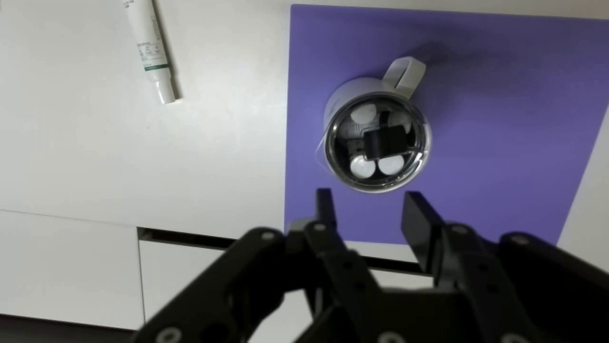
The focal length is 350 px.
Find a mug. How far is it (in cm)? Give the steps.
Position in the image: (377, 136)
Edges: (325, 130), (427, 121)
Size in the image = sqrt((427 - 325)**2 + (130 - 121)**2) = 102 px
Real size ~ 8.0 cm
Distance from the camera = focal length * real size / size in the image = 350 * 8.0 / 102 = 27.5 cm
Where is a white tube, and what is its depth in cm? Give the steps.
Position in the image: (162, 74)
Edges: (140, 53), (163, 45)
Size in the image = sqrt((163 - 140)**2 + (53 - 45)**2) = 24 px
Real size ~ 2.3 cm
Distance from the camera = focal length * real size / size in the image = 350 * 2.3 / 24 = 33.5 cm
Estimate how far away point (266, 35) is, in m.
0.346
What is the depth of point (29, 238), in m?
0.455
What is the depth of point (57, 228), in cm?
44.7
